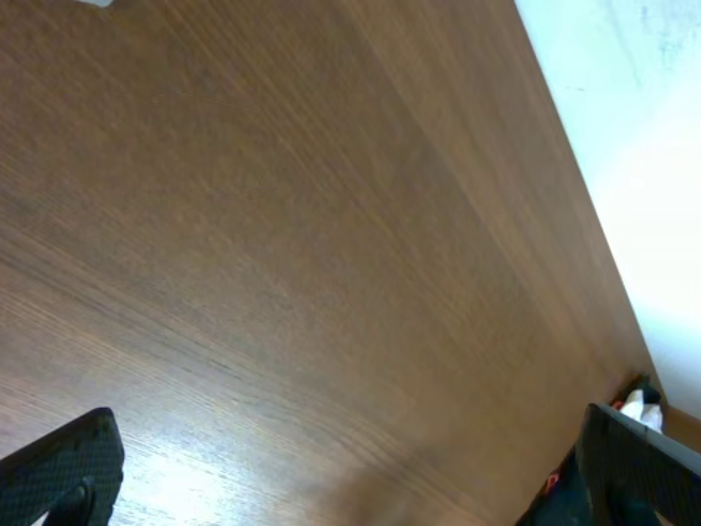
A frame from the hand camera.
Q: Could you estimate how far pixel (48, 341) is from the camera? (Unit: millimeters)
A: Depth: 291 millimetres.
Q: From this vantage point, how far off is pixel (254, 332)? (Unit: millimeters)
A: Looks like 369 millimetres.
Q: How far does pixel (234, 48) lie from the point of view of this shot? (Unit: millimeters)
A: Close to 299 millimetres.
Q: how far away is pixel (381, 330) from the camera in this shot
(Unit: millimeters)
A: The camera is 441 millimetres from pixel (381, 330).
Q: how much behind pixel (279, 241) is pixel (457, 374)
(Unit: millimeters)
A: 169 millimetres farther.
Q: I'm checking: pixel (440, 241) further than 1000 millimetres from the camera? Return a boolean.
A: False
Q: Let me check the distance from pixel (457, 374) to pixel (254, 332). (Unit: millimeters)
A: approx 258 millimetres
